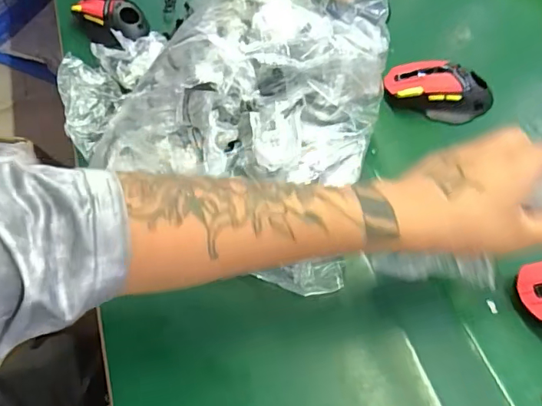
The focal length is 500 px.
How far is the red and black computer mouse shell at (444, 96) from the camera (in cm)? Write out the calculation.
Edges: (386, 73), (491, 107)
Actual size ~ 12.3 cm
Size in the image = sqrt((491 - 386)**2 + (107 - 73)**2) = 110 px
Depth = focal length * actual size / size in the image = 500 * 12.3 / 110 = 55.9 cm
